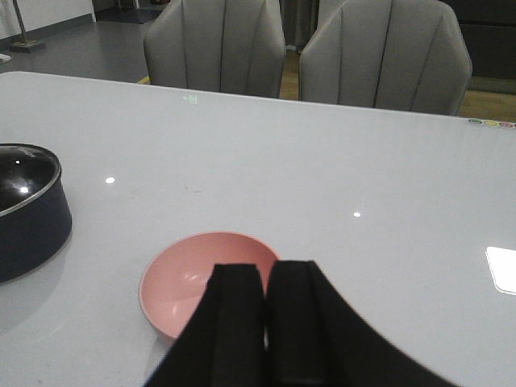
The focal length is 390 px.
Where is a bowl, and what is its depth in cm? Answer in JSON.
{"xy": [172, 284], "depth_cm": 39.6}
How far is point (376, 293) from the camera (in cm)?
42.8
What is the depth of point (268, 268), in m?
0.40
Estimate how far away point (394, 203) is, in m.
0.56
